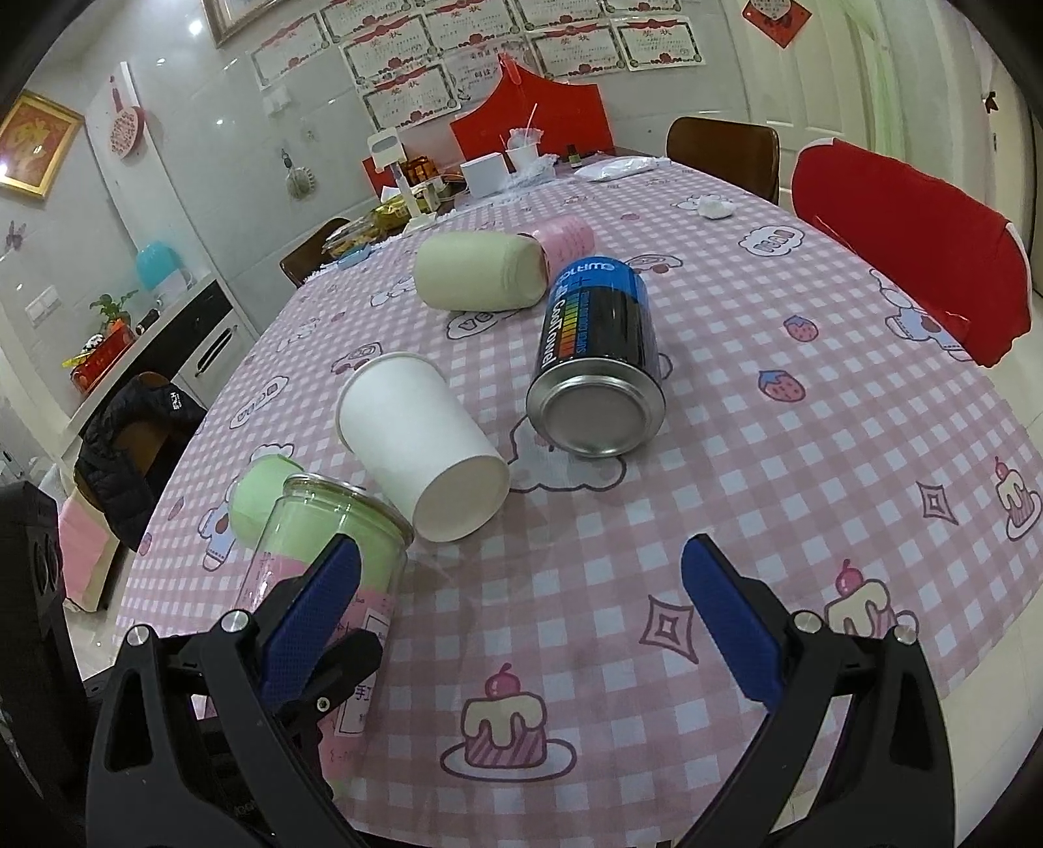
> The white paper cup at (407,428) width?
about 55 millimeters
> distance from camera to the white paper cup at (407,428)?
about 182 millimeters
